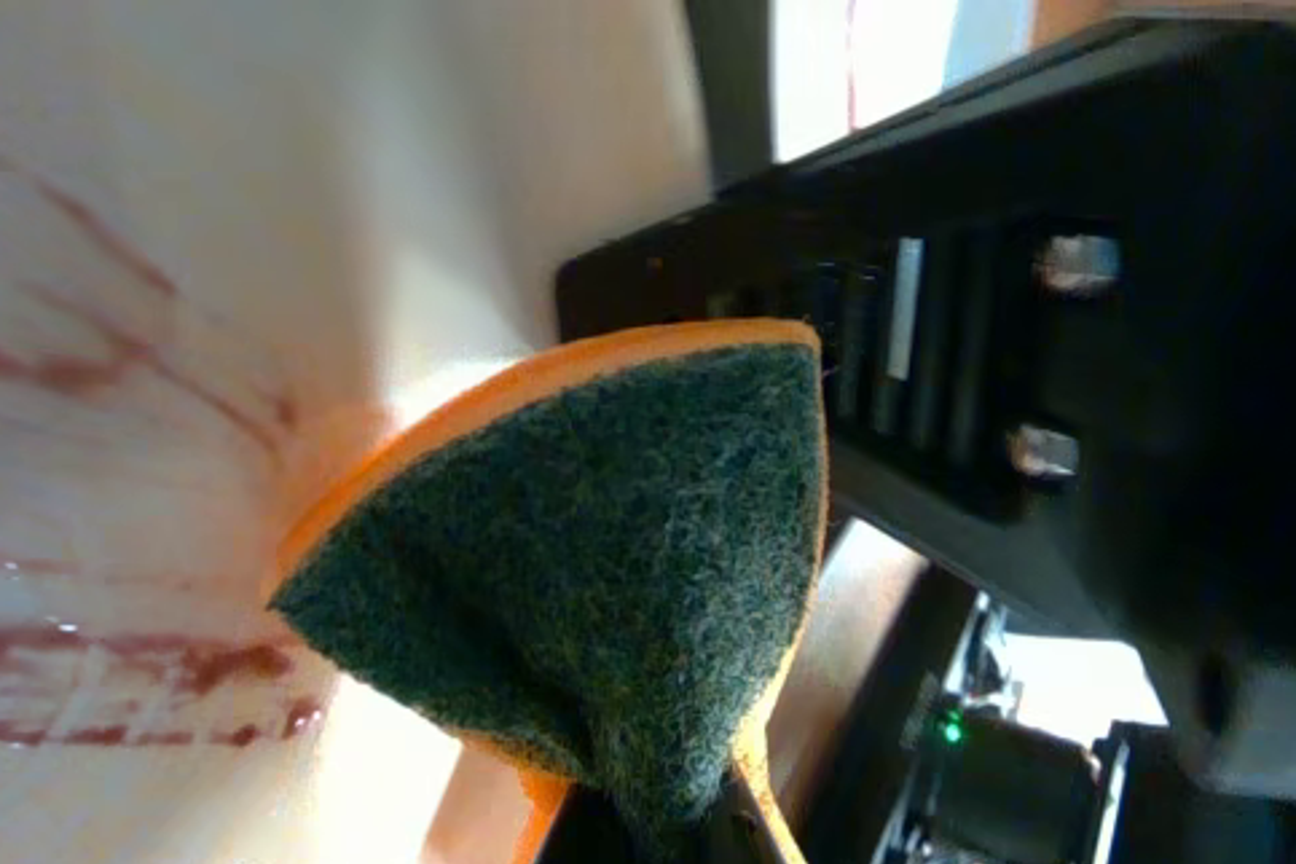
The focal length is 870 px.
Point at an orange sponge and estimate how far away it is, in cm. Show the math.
Position in the image: (583, 580)
Edge pixels: (491, 744), (822, 415)
Span in the image = sqrt((822 - 491)^2 + (744 - 415)^2) = 467 px
True span: about 4.6 cm
Distance = focal length * true span / span in the image = 870 * 4.6 / 467 = 8.6 cm
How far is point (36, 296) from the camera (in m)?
0.067
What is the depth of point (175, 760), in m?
0.084
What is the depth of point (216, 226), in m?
0.079
